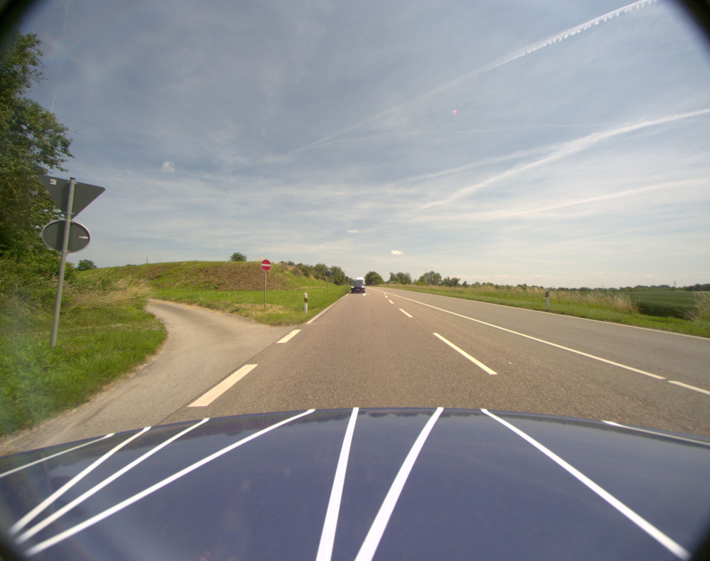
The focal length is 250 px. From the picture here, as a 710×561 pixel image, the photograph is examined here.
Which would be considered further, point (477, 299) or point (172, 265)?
point (172, 265)

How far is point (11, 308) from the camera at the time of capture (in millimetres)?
6841

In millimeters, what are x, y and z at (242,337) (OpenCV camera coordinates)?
(-3669, 1749, 8007)

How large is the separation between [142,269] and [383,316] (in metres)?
33.9

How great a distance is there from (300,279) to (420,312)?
23.2 metres

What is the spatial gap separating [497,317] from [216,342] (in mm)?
10750

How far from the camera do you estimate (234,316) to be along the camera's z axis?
481 inches

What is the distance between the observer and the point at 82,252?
4594mm

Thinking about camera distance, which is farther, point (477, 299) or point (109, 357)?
point (477, 299)

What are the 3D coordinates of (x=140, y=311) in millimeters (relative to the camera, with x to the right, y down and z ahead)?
(-9923, 1306, 11484)

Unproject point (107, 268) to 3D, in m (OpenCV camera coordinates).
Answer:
(-36.16, -2.14, 36.26)

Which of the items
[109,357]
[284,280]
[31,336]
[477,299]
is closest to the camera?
[109,357]

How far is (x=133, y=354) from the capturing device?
5390mm

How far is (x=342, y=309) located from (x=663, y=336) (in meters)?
12.1

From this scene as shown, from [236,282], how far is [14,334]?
60.6 feet

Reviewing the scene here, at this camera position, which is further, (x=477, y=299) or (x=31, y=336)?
(x=477, y=299)

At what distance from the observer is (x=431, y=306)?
1497cm

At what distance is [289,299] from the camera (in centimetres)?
1838

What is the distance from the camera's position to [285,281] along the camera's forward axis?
2837 centimetres

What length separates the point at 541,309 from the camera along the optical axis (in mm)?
11763

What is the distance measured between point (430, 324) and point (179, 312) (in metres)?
12.7

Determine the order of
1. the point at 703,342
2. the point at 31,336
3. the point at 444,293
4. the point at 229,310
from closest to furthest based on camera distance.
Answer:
the point at 703,342
the point at 31,336
the point at 229,310
the point at 444,293

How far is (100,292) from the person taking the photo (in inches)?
430
